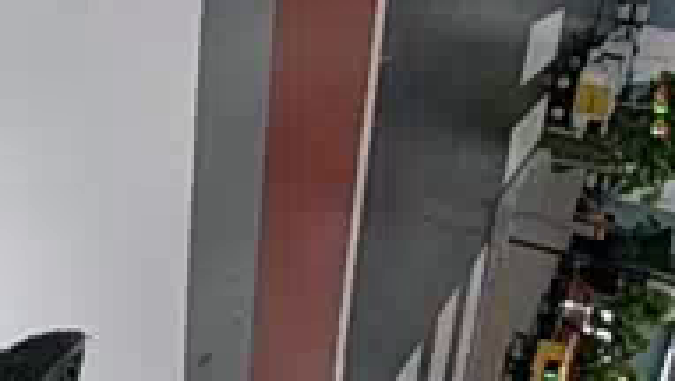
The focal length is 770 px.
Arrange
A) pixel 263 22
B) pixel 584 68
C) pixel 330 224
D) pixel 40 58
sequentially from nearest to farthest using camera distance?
pixel 40 58 → pixel 263 22 → pixel 330 224 → pixel 584 68

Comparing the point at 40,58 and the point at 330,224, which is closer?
the point at 40,58

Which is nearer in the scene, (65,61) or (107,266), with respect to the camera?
(65,61)

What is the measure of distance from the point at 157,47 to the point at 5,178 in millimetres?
124

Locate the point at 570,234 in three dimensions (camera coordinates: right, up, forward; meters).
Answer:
(2.615, -0.490, 8.462)

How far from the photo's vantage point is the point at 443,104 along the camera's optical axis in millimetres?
4326

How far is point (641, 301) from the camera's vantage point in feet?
36.858

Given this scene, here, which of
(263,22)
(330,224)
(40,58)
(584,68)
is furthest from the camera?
(584,68)

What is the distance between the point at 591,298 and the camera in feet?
37.356

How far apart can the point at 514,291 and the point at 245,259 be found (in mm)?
6146

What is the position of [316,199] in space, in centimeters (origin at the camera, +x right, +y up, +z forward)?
(-7.5, -3.0, 288.6)

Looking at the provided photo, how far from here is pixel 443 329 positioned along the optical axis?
5.694 m

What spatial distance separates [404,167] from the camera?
3905 mm

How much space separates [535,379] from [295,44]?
7395 mm

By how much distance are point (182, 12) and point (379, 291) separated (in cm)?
361.4

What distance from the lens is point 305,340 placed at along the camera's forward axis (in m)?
3.139

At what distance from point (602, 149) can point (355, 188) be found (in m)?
5.950

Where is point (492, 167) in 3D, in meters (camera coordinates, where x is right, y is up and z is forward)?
(1.308, 0.197, 6.359)

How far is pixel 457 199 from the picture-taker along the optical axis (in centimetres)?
525.2

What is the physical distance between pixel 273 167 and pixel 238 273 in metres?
0.352

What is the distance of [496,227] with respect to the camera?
686.8cm

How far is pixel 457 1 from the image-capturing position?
4087 millimetres
